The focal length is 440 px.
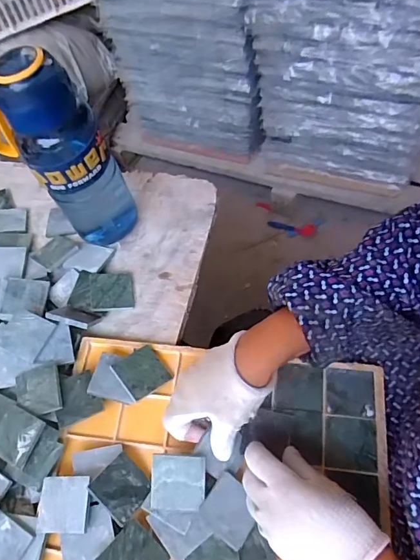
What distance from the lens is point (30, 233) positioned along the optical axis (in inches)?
23.96

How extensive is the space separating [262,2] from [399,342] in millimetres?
666

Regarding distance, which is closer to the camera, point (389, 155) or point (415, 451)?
point (415, 451)

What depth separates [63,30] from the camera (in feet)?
3.70

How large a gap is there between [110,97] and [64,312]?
952mm

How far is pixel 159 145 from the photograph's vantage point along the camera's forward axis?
4.142ft

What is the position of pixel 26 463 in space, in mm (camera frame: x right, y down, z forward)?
(-181, 182, 411)

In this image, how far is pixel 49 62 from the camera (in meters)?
0.40

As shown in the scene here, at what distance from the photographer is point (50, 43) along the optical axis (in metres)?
1.10

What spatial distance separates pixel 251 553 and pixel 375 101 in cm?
82.3

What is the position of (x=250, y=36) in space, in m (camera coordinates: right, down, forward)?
(0.076, -0.461, 0.893)

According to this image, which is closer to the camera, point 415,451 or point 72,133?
point 415,451

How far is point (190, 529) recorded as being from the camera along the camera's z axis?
38.1 centimetres

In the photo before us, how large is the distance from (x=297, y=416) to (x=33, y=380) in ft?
0.91

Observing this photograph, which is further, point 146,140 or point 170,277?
point 146,140

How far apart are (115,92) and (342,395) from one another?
114.2cm

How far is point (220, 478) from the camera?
39.6 centimetres

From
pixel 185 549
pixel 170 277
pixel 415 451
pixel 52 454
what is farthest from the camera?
pixel 170 277

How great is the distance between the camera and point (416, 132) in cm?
89.7

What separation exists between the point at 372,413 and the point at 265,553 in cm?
17.2

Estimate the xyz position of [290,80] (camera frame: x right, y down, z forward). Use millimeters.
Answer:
(160, -397, 934)

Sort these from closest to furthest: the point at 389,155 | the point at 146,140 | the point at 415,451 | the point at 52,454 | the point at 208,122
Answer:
the point at 415,451
the point at 52,454
the point at 389,155
the point at 208,122
the point at 146,140

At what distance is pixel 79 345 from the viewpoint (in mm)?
490
